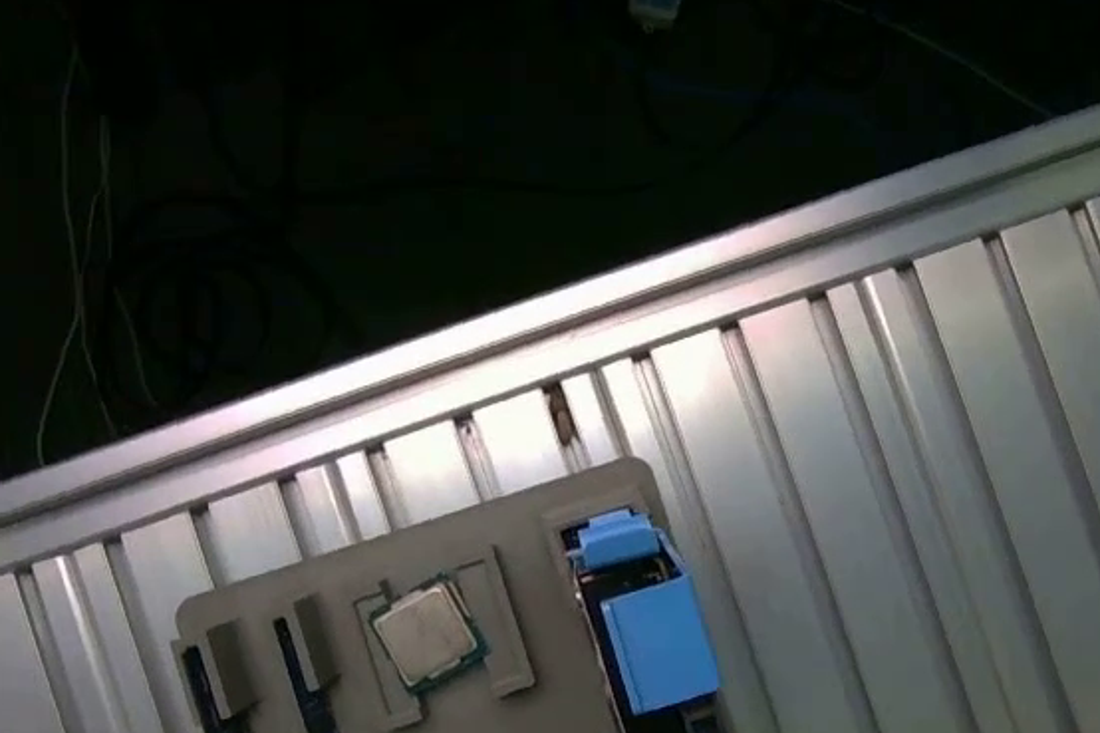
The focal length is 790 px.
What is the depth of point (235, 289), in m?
1.155
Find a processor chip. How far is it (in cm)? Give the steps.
Pixel: (427, 638)
Edge pixels: (406, 594), (449, 672)
Span in the image = sqrt((449 - 406)**2 + (672 - 594)**2) = 89 px
Actual span ~ 3.6 cm
Depth = focal length * actual span / span in the image = 790 * 3.6 / 89 = 32.0 cm
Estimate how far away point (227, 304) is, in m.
1.155
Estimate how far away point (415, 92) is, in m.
1.148
